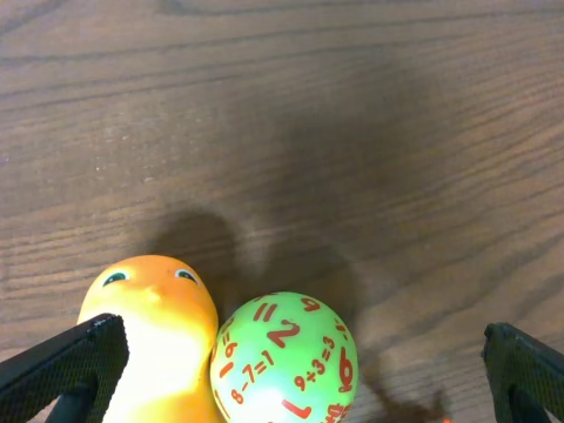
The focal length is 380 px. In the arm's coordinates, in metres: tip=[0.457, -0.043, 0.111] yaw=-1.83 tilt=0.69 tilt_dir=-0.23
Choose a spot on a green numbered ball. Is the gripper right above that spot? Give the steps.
Green numbered ball: at (283, 370)
Going straight down, the gripper lands at: (305, 336)
Gap right in the picture ~ -0.008 m
Gap up in the picture ~ -0.012 m
Picture right, in the arm's axes = (cos(yaw), sin(yaw)) = (cos(-1.83), sin(-1.83)) = (-0.256, -0.967)
Picture up, in the arm's axes = (-sin(yaw), cos(yaw)) = (0.967, -0.256)
Move = gap right * picture right + gap up * picture up = -0.008 * (-0.256, -0.967) + (-0.012) * (0.967, -0.256) = (-0.010, 0.011) m
Target = tip + move = (0.457, -0.043) + (-0.010, 0.011) = (0.447, -0.032) m
Distance to move = sqrt((-0.010)**2 + 0.011**2) = 0.015 m
Lined up (within 0.02 m)? 0.015 < 0.02, so yes
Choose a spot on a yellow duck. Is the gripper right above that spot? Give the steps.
Yellow duck: at (149, 289)
Going straight down, the gripper lands at: (305, 336)
Gap right in the picture ~ -0.064 m
Gap up in the picture ~ 0.018 m
Picture right, in the arm's axes = (cos(yaw), sin(yaw)) = (cos(-1.83), sin(-1.83)) = (-0.256, -0.967)
Picture up, in the arm's axes = (-sin(yaw), cos(yaw)) = (0.967, -0.256)
Move = gap right * picture right + gap up * picture up = -0.064 * (-0.256, -0.967) + 0.018 * (0.967, -0.256) = (0.034, 0.057) m
Target = tip + move = (0.457, -0.043) + (0.034, 0.057) = (0.491, 0.014) m
Distance to move = sqrt(0.034**2 + 0.057**2) = 0.066 m
Lined up (within 0.02 m)? 0.066 >= 0.02, so no
